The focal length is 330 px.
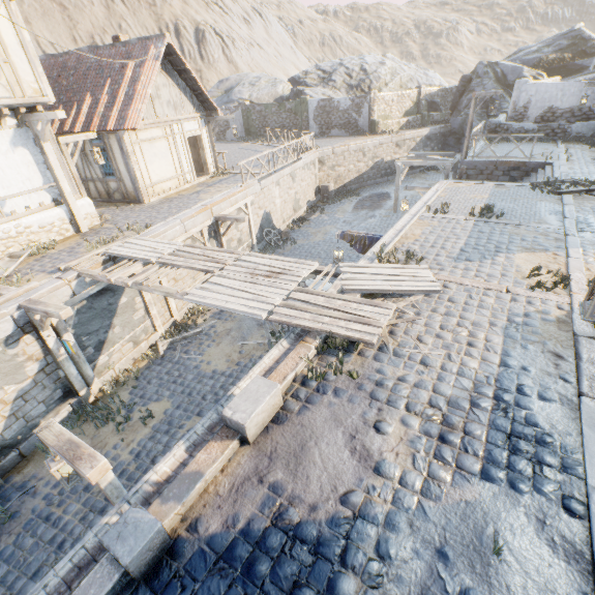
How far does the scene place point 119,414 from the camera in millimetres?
8976

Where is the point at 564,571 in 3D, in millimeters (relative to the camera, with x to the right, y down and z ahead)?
(2345, 2412, 2808)

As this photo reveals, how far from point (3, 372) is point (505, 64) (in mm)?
38814

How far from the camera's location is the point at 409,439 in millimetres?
4029

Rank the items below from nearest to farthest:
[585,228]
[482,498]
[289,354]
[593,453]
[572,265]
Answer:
[482,498] < [593,453] < [289,354] < [572,265] < [585,228]

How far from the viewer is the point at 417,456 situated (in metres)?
3.83

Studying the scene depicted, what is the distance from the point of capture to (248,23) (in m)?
77.4

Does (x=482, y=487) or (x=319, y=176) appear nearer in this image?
(x=482, y=487)

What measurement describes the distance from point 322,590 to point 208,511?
4.51 ft

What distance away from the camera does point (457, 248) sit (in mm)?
8512

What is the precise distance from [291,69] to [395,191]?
65583mm

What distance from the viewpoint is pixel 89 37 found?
49.9 m

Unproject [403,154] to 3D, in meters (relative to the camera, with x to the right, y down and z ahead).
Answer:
(9.00, -12.11, 28.48)

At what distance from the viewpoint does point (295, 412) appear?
4527mm

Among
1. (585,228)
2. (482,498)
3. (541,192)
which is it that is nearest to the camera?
(482,498)

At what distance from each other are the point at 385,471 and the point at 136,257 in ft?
26.8

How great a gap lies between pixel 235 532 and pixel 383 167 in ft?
94.9

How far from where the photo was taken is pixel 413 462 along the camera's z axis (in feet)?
12.4

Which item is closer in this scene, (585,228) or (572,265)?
(572,265)

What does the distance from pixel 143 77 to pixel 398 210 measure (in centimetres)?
1543

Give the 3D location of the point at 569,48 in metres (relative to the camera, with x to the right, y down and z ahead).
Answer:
(24.13, -22.04, 29.78)

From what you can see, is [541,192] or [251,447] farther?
[541,192]

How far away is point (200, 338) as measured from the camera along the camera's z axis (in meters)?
11.5
